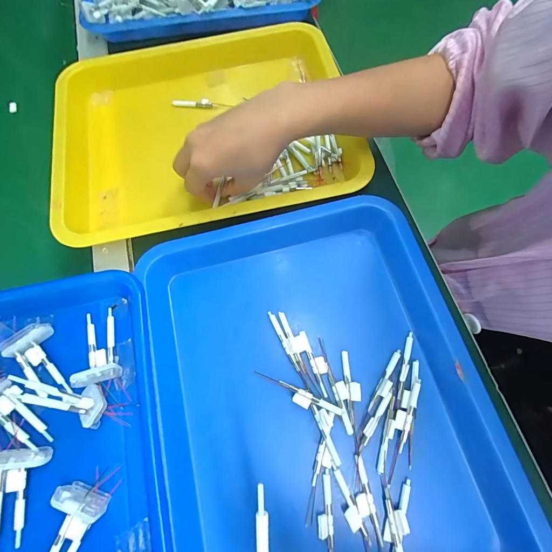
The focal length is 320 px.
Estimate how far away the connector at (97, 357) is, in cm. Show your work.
Edges: (89, 313), (89, 386)
Physical span ≈ 6.3 cm
Apparent span = 386 - 313 = 73 px
Depth = focal length * physical span / apparent span = 320 * 6.3 / 73 = 27.6 cm
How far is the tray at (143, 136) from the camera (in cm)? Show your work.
Edges: (48, 205), (368, 142)
Physical span ≈ 38.7 cm
Apparent span = sqrt((368 - 48)^2 + (205 - 142)^2) = 326 px
Depth = focal length * physical span / apparent span = 320 * 38.7 / 326 = 38.0 cm
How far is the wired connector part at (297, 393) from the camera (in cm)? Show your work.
Edges: (253, 371), (341, 415)
Physical span ≈ 8.5 cm
Apparent span = sqrt((341 - 253)^2 + (415 - 371)^2) = 98 px
Depth = focal length * physical span / apparent span = 320 * 8.5 / 98 = 27.8 cm
